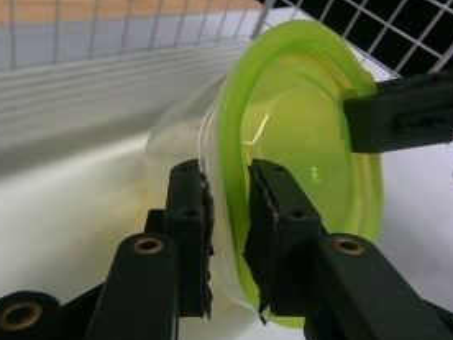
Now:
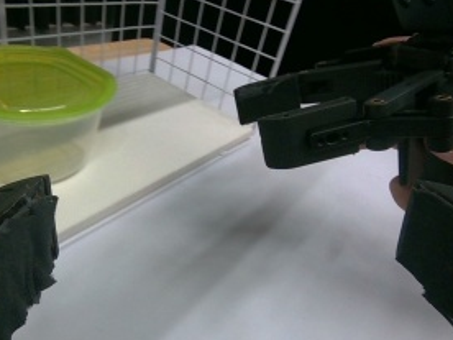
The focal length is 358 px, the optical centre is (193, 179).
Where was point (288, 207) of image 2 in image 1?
[419, 258]
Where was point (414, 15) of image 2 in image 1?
out of view
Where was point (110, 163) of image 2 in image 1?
hidden
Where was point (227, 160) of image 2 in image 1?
hidden
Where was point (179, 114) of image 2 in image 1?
hidden
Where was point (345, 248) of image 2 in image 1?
out of view
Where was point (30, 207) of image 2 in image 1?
on the gripper
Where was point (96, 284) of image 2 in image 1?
out of view
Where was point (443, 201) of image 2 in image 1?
on the gripper
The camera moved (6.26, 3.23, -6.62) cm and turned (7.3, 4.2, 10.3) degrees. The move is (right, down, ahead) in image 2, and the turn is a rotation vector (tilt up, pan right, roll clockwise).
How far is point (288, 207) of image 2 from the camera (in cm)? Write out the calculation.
Match in image 1: (419, 258)
Lens distortion: small
Corrected for the turn = (419, 258) rotated by (-7.3, -4.2, -10.3) degrees = (404, 263)
Disparity in x = 404 − 288 = 116 px
Pixels from centre = 404 − 193 = 211 px
Depth = (focal length × move right − pixels from centre × move ahead) ÷ disparity = (358 × 6.26 − 211 × (-6.62)) ÷ 116 = (2241.08 − (-1396.82)) ÷ 116 = 3637.9 ÷ 116 = 31.4 cm
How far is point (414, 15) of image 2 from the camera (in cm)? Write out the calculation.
Match in image 1: out of view, so can't triangulate
Depth ≈ 18.7 cm
